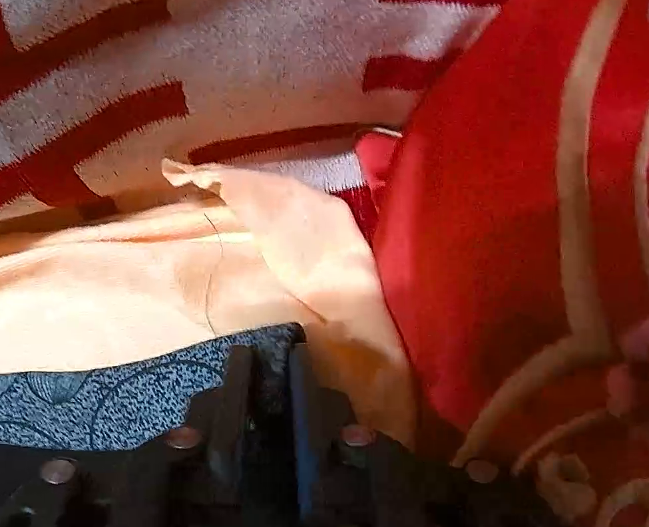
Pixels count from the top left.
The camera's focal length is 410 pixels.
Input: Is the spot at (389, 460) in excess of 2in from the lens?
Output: yep
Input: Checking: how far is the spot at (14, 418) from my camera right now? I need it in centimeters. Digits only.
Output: 13.5
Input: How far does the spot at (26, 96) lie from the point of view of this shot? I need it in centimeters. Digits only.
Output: 9.8
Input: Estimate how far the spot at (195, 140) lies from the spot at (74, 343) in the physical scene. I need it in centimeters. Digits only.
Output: 11.4
